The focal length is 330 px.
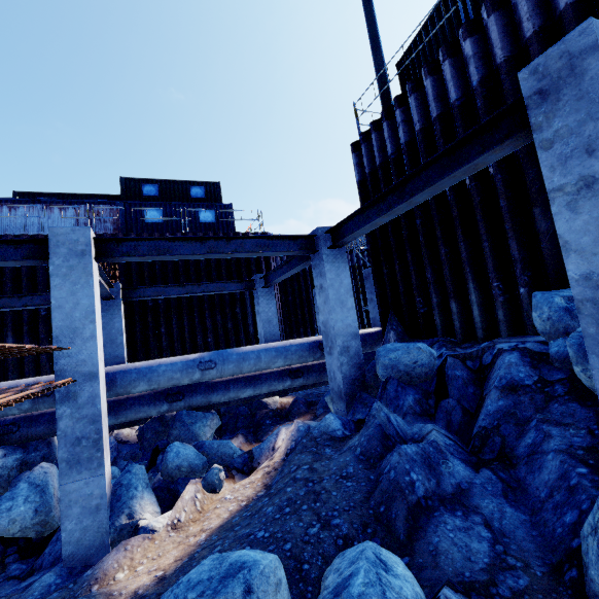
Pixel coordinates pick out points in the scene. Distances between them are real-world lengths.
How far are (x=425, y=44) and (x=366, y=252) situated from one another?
633 inches

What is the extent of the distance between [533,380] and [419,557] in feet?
8.50

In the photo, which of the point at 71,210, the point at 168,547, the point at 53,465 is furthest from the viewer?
the point at 71,210

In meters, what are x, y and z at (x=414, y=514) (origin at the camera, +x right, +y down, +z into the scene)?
(1.06, 2.00, 3.18)

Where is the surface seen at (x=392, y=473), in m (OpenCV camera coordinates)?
(0.96, 1.81, 3.52)

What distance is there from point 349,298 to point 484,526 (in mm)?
4842

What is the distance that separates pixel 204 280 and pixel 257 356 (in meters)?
8.43

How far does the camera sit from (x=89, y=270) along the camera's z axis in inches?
211

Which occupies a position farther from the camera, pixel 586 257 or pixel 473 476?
pixel 473 476

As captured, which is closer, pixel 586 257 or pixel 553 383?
pixel 586 257

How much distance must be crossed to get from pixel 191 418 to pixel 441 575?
691cm

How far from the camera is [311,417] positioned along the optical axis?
9.31 meters

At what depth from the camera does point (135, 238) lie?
5.86m

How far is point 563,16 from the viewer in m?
4.94

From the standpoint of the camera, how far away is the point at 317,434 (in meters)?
5.72

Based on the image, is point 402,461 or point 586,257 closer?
point 586,257

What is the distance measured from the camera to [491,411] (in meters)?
4.19

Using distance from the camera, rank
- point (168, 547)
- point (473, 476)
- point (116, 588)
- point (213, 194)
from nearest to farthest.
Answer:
point (473, 476), point (116, 588), point (168, 547), point (213, 194)

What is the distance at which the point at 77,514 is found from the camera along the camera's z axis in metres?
4.88

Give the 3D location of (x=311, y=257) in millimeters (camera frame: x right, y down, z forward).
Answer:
(260, -989, 7739)

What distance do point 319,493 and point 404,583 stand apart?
1.96 meters

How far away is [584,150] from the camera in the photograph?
2.90 meters

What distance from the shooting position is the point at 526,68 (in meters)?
3.23
